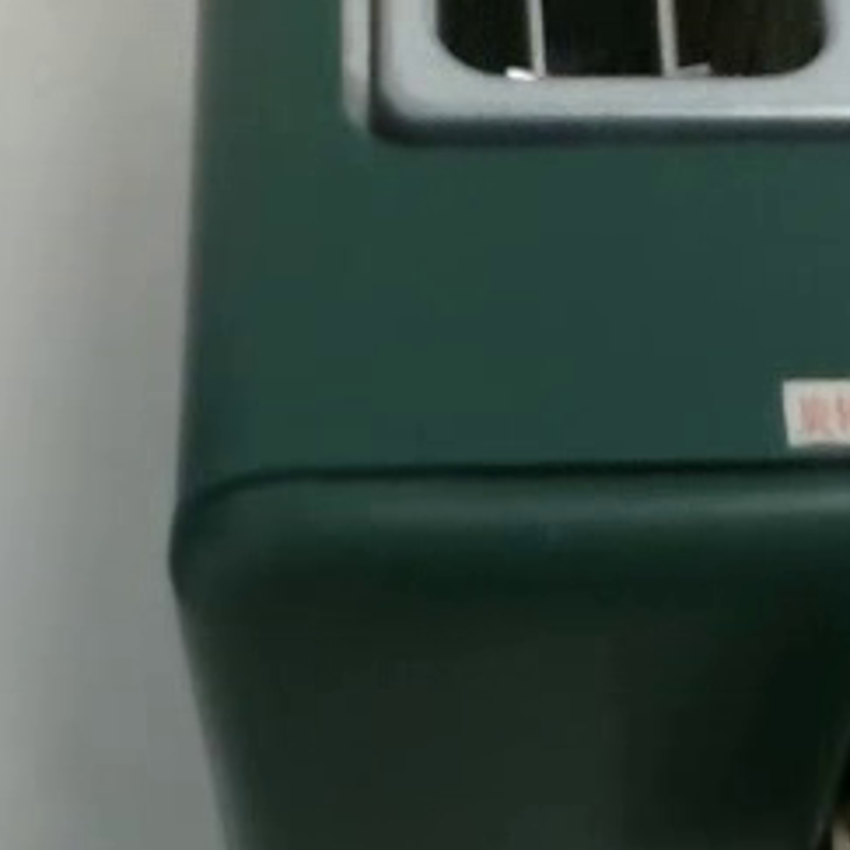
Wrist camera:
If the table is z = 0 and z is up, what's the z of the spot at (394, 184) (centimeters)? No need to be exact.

Its height is 16 centimeters.

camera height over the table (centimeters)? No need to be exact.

The camera is at 30 centimeters.

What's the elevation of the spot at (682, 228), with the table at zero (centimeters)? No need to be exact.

Its height is 16 centimeters.

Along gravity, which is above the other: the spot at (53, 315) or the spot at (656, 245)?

It's the spot at (656, 245).

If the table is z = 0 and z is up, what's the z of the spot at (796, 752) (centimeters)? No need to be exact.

It's 12 centimeters up.

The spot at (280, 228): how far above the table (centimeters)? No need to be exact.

Its height is 16 centimeters.

